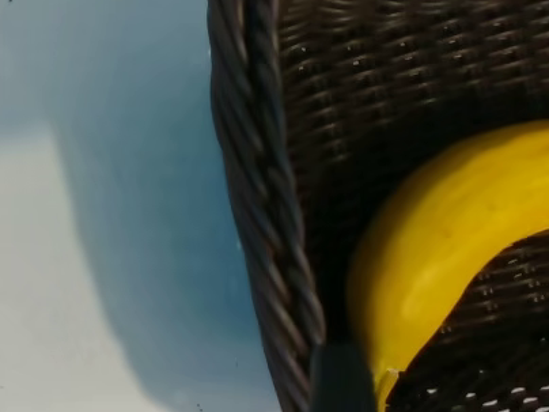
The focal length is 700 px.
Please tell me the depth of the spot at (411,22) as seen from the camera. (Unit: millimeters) about 160 mm
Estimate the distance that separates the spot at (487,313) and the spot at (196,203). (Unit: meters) about 0.073 m
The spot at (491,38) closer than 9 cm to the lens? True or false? false
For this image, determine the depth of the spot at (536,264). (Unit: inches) about 6.8 in
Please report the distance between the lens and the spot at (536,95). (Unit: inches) about 6.7 in
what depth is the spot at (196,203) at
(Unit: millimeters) about 161 mm
